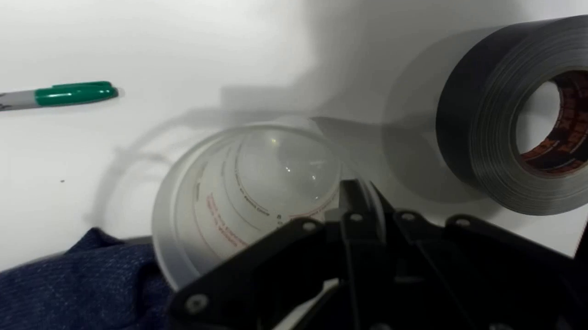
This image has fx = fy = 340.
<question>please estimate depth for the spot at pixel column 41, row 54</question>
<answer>approximately 24 cm</answer>
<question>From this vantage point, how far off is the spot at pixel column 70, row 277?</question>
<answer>approximately 25 cm</answer>
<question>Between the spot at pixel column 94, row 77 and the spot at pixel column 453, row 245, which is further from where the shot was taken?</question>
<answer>the spot at pixel column 94, row 77</answer>
